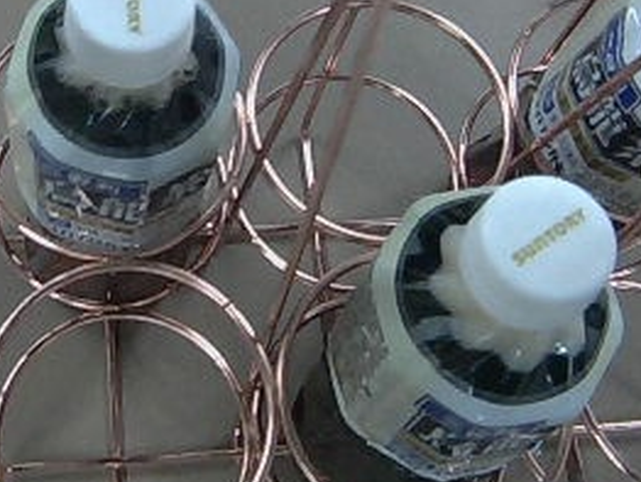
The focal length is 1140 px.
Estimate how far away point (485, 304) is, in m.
0.27
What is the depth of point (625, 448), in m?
0.43
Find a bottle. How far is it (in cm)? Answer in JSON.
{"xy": [480, 333], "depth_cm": 27.5}
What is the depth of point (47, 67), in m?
0.29
